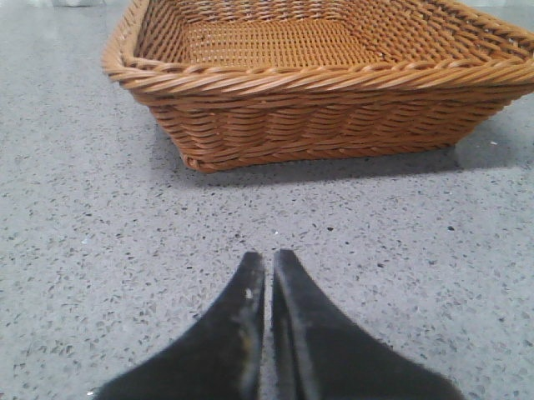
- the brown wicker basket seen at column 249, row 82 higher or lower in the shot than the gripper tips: higher
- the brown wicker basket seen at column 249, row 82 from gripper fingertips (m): 0.100
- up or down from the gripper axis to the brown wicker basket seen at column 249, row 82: up
